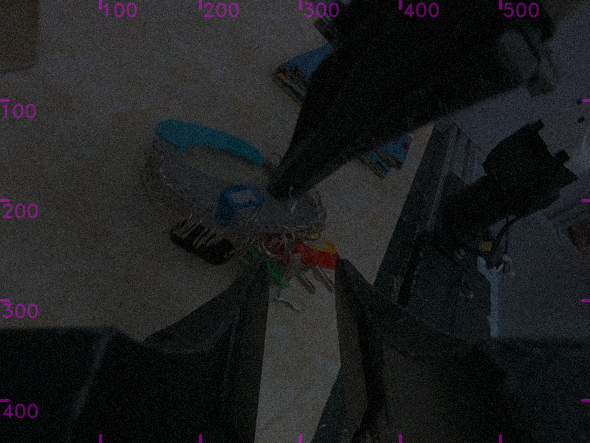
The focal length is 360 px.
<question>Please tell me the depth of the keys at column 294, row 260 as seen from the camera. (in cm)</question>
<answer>around 26.5 cm</answer>
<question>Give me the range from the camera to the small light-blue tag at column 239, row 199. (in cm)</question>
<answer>around 20.2 cm</answer>
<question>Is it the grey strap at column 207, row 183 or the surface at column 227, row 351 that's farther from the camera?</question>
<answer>the grey strap at column 207, row 183</answer>
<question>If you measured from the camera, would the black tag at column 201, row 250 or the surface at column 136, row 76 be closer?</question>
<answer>the black tag at column 201, row 250</answer>
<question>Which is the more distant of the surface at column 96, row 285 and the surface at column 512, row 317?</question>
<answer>the surface at column 512, row 317</answer>
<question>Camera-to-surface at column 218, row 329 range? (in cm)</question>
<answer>around 7.8 cm</answer>
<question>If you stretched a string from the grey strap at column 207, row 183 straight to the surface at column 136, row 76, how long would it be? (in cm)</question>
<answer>around 15.8 cm</answer>
